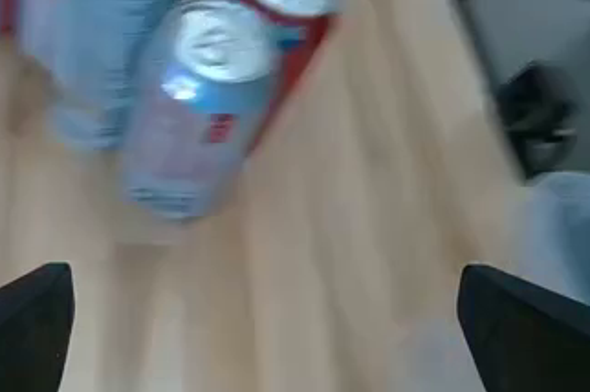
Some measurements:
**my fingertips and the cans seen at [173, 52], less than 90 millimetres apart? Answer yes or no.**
No

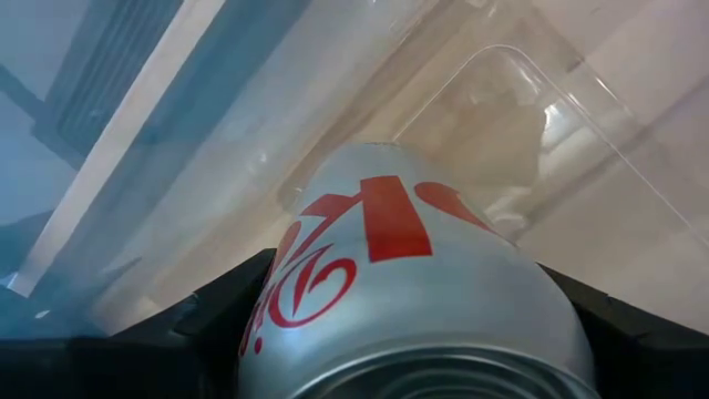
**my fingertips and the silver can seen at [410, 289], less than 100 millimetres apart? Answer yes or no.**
Yes

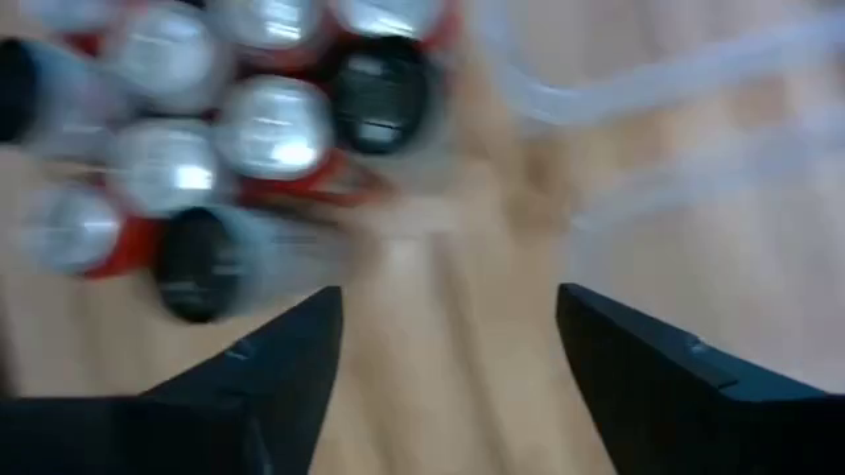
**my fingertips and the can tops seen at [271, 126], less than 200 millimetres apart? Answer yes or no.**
Yes

